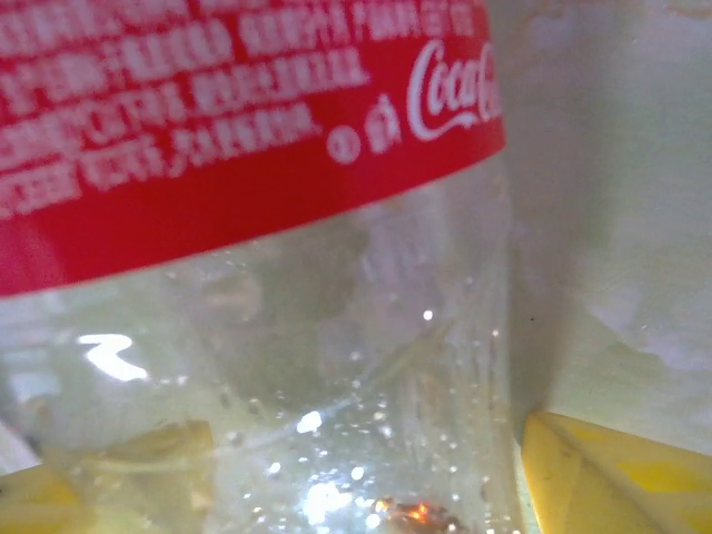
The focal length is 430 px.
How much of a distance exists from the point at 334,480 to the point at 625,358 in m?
0.063

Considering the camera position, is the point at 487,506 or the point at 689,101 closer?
the point at 689,101

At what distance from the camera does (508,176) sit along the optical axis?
76mm

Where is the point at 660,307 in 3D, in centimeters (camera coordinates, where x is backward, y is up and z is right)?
(-7.8, -0.7, 5.5)

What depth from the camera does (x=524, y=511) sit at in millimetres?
100

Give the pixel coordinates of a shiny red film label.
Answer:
[223,124]

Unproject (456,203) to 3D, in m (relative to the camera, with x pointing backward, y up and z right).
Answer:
(-0.079, 0.012, 0.018)

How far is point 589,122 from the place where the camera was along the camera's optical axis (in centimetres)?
7.1

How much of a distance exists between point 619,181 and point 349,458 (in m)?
0.072

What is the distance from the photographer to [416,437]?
0.090 m

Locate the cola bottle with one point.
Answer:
[334,367]

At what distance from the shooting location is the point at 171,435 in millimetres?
83

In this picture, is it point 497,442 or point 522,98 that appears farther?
point 497,442

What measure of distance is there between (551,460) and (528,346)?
0.069 feet

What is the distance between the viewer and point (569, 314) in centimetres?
8.2

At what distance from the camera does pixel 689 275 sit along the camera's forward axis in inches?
2.95

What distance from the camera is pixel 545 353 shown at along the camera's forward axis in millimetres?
85
